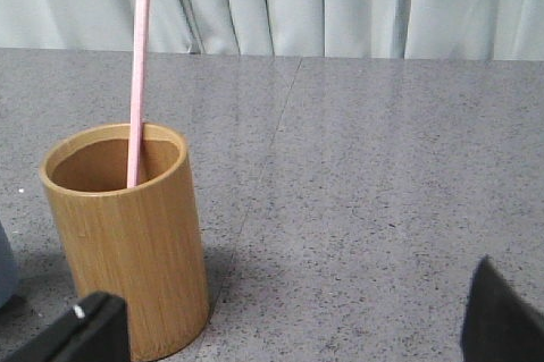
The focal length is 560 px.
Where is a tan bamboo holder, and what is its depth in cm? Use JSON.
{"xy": [132, 245], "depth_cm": 30.6}
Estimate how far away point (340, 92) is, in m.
0.67
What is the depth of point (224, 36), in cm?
77.9
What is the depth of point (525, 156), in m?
0.54
